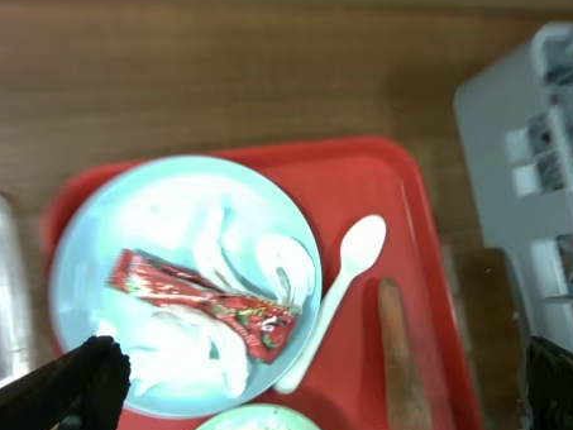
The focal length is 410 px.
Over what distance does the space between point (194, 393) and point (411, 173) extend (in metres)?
0.24

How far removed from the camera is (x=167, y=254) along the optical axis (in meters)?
0.31

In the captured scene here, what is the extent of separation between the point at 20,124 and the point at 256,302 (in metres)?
0.21

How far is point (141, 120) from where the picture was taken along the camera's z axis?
0.33 m

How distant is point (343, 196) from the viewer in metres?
0.35

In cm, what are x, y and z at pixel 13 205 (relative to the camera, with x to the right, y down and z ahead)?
(-19.0, -0.7, 30.3)

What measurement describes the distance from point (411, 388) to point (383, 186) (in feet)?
0.54

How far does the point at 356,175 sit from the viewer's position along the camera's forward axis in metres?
0.35

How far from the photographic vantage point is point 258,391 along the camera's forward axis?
298 millimetres

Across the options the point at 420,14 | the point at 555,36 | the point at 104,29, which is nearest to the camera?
the point at 555,36

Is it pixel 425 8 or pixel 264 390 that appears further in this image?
pixel 425 8

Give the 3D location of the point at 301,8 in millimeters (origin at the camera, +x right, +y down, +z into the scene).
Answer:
(14, -188, 371)

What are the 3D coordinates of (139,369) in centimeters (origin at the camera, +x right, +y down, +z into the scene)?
(-10.1, 10.8, 29.5)

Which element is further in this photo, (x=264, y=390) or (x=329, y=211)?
(x=329, y=211)

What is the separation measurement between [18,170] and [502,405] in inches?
16.97

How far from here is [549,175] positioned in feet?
0.97

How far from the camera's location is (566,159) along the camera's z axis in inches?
10.95

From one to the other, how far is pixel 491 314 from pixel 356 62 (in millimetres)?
261

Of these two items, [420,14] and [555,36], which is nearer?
[555,36]

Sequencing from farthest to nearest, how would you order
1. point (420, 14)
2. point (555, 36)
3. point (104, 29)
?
point (420, 14) > point (104, 29) > point (555, 36)

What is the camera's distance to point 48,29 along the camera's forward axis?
329mm

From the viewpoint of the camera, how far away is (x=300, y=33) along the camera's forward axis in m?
0.37

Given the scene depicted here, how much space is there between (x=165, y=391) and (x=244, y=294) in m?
0.09
